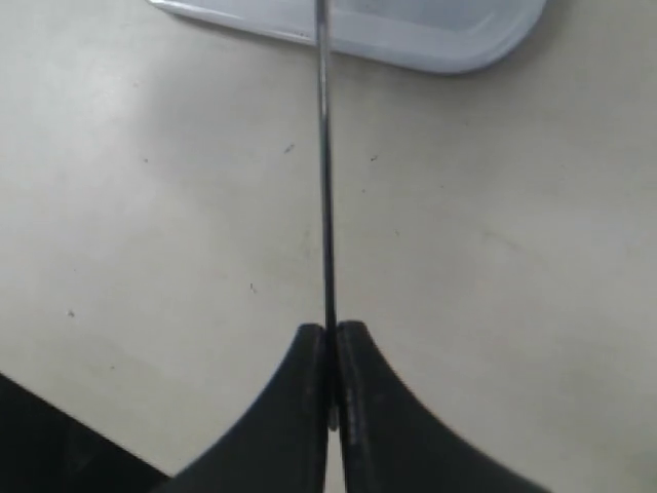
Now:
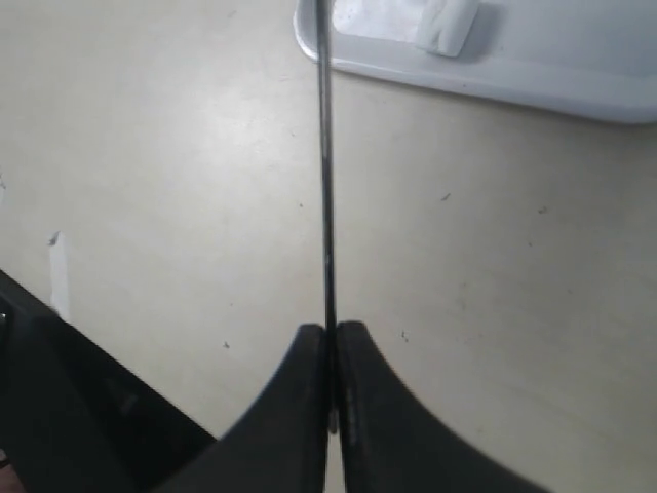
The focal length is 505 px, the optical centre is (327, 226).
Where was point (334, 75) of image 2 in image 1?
[176, 21]
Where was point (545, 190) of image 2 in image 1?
[377, 139]
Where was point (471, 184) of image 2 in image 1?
[312, 134]
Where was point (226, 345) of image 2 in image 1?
[70, 314]
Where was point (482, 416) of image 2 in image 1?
hidden
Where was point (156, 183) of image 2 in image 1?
out of view
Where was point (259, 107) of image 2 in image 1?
[98, 55]
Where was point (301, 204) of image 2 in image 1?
[146, 159]
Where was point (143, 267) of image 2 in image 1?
out of view
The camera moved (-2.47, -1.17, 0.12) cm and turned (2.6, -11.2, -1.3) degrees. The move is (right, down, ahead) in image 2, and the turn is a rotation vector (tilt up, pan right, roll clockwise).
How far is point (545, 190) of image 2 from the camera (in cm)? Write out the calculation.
Match in image 1: (377, 139)
Lens distortion: small
With the camera's turn undone = (377, 139) rotated by (-2.6, 11.2, 1.3) degrees = (481, 162)
Shift in x = 481 - 545 = -64 px
Pixels from centre = 481 - 327 = 154 px
Depth = (focal length · move right - pixels from centre · move ahead) / shift = (505 · (-2.47) - 154 · 0.12) / (-64) = (-1247.35 - 18.48) / (-64) = -1265.83 / (-64) = 19.8 cm
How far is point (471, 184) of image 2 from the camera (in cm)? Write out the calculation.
Match in image 1: (312, 134)
Lens distortion: small
With the camera's turn undone = (312, 134) rotated by (-2.6, 11.2, 1.3) degrees = (413, 157)
Shift in x = 413 - 471 = -58 px
Pixels from centre = 413 - 327 = 86 px
Depth = (focal length · move right - pixels from centre · move ahead) / shift = (505 · (-2.47) - 86 · 0.12) / (-58) = (-1247.35 - 10.32) / (-58) = -1257.67 / (-58) = 21.7 cm
